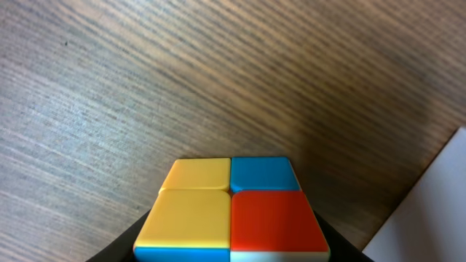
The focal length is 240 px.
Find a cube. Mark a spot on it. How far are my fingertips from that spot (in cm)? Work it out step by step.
Where the fingertips would meet: pixel (231, 215), depth: about 9.5 cm
Cube: pixel (277, 235), depth: about 6.1 cm
Ahead = object depth - fingertip depth = 6.1 - 9.5 = -3.4 cm
Right of the fingertips: about 1.2 cm
Down from the fingertips: about -0.7 cm
Distance = sqrt(ahead^2 + right^2 + down^2) = sqrt((-3.4)^2 + 1.2^2 + (-0.7)^2) = 3.7 cm
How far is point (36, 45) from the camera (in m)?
0.092
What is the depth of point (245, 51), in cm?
9.0
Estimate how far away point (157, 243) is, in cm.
6.0
